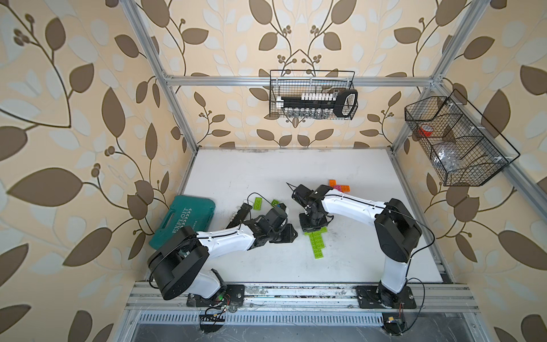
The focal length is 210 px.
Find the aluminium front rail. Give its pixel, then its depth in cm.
(258, 298), 76.6 cm
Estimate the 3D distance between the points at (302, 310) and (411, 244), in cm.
45.7
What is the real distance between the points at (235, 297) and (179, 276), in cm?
40.0
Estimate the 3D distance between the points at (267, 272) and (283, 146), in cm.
69.9
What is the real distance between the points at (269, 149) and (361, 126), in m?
0.522
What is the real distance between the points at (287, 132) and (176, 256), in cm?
85.2
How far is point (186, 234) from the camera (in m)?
0.469
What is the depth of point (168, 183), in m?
1.012
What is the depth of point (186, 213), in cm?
91.2
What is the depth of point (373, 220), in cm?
50.5
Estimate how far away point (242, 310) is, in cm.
73.1
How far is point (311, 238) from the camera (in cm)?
89.0
